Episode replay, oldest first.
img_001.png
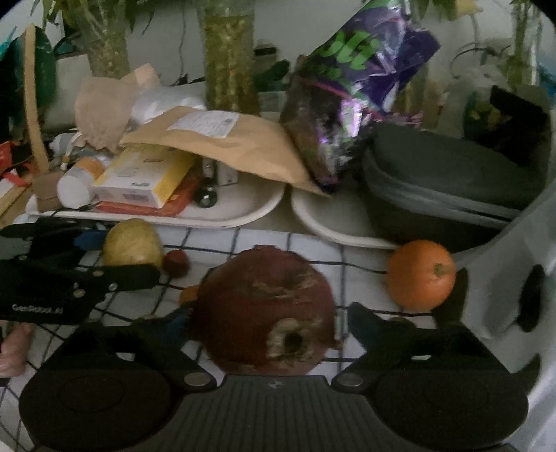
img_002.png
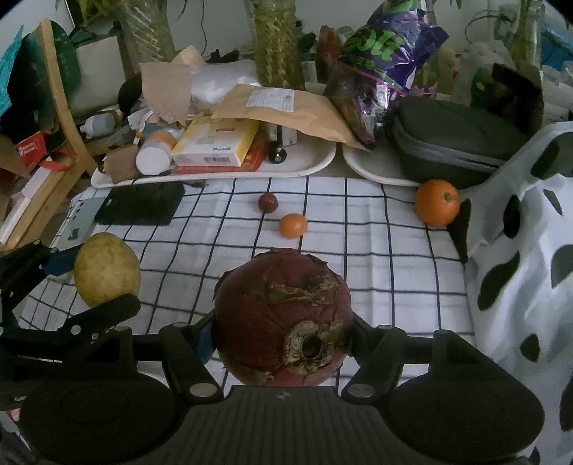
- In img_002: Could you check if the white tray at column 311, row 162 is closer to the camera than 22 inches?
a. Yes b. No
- a
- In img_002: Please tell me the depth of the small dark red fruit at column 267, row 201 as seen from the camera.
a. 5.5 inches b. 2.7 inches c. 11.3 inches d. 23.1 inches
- c
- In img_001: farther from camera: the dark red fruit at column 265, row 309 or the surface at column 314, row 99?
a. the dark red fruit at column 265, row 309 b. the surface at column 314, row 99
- b
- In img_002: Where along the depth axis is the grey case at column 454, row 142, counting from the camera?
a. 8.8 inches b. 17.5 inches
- a
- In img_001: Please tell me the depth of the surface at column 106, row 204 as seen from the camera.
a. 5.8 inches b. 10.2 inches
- b
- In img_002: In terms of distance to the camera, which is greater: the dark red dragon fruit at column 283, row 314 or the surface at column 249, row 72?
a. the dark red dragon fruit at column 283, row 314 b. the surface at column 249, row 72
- b
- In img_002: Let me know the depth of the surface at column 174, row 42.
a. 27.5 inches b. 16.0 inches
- a
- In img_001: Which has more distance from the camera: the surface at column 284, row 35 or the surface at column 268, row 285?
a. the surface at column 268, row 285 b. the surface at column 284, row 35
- b
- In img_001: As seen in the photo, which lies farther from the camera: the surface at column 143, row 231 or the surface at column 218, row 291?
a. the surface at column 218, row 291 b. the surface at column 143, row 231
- b
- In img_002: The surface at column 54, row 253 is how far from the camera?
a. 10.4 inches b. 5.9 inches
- b
